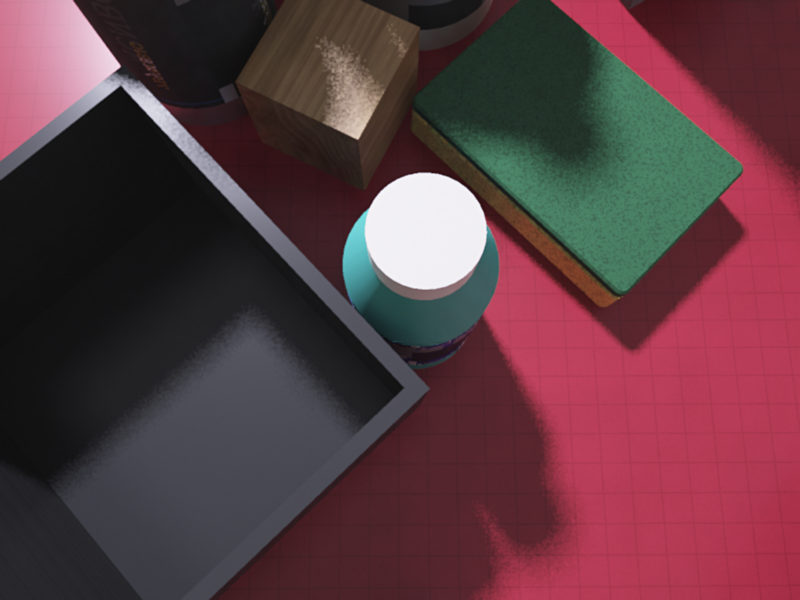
depth of the block at [332, 84] - 23.7 cm
the sponge at [572, 147] behind the bottle at [422, 267] (depth) - 9.1 cm
3D dist the bottle at [422, 267] to the point at [319, 80] - 10.5 cm
Euclidean the sponge at [572, 147]–the point at [59, 423] - 22.1 cm
